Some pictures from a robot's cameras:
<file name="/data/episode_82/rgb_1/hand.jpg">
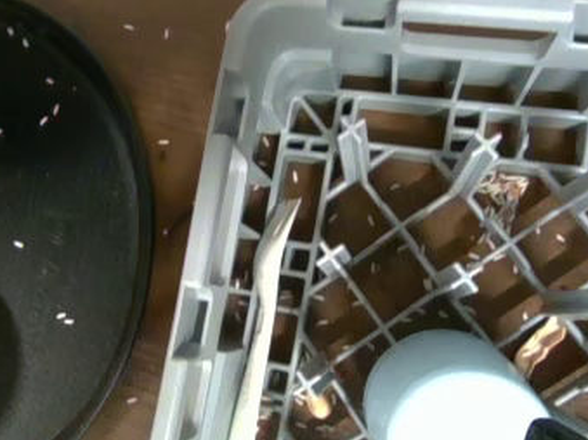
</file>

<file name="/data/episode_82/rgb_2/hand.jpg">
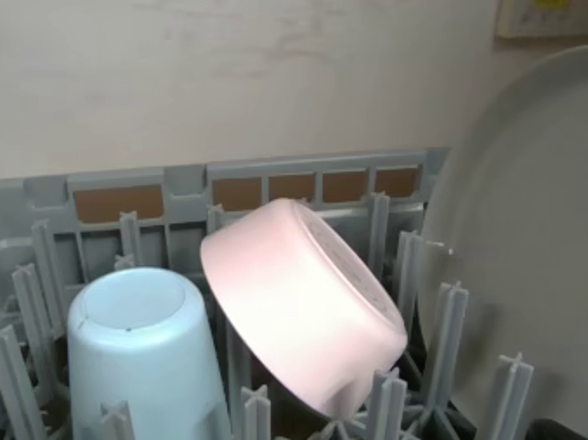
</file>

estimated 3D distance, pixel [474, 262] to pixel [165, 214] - 21.1 cm.
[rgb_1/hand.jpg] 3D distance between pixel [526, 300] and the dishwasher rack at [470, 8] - 15.3 cm.
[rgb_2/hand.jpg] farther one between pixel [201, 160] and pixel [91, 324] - Pixel [201, 160].
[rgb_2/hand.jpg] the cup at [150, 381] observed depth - 22.5 cm.
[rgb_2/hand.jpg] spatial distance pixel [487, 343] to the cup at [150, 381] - 19.2 cm.
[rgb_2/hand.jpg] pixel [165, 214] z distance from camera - 40.4 cm.
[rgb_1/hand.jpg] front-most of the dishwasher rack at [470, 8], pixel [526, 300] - The dishwasher rack at [470, 8].
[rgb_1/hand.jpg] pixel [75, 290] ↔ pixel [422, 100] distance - 23.4 cm.
